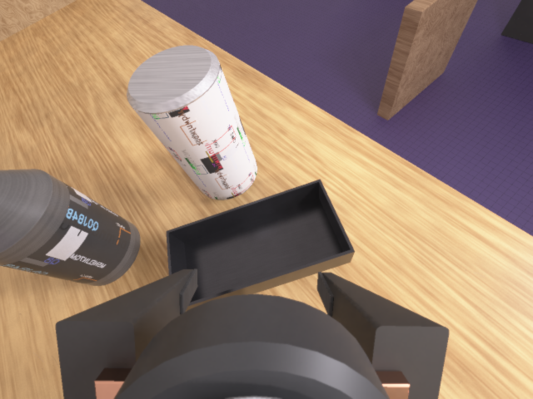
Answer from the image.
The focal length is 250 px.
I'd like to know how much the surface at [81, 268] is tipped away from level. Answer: 90°
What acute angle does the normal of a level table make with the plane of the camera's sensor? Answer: 60°
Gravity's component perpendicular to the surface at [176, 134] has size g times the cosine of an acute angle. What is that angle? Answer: 90°
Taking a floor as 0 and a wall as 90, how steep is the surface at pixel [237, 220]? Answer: 89°
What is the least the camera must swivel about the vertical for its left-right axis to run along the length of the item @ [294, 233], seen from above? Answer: 16°
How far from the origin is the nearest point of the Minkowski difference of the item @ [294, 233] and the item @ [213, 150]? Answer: 27 mm
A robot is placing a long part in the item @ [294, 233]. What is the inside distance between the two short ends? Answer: 135 mm
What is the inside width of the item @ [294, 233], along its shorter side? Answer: 62 mm
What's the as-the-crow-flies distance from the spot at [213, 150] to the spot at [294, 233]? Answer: 99 mm
